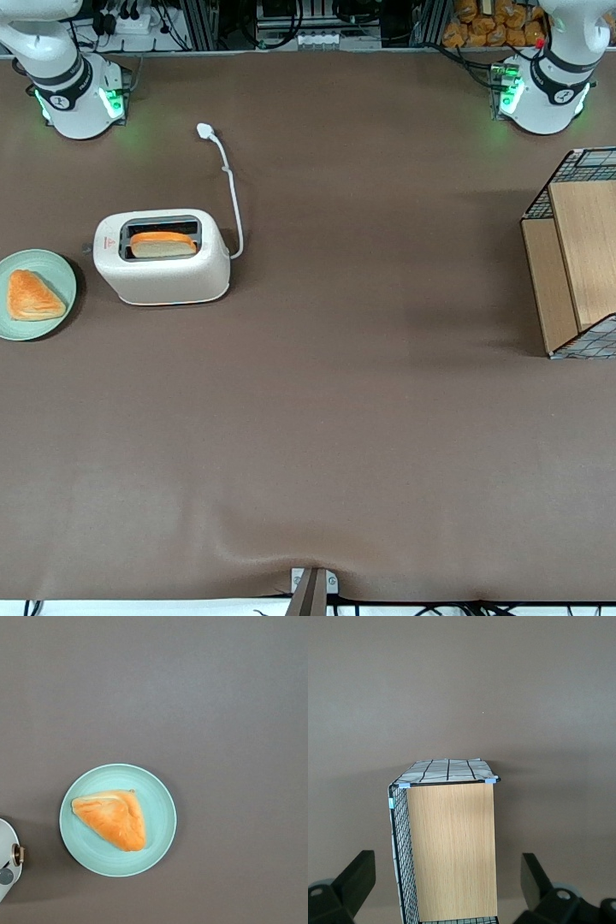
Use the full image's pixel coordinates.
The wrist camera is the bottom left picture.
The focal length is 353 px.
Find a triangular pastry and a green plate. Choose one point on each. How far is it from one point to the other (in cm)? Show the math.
Triangular pastry: pixel (114, 821), depth ≈ 57.9 cm
Green plate: pixel (88, 852), depth ≈ 63.1 cm
Offset across the image ≈ 7.4 cm
Depth offset = 63.1 − 57.9 = 5.2 cm
Total distance = √(offset across the image² + depth offset²) = √(7.4² + 5.2²) = 9.0 cm
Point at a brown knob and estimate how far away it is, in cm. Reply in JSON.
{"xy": [18, 855], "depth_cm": 60.0}
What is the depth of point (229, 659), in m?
0.568
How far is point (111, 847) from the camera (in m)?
0.633
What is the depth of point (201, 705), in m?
0.584
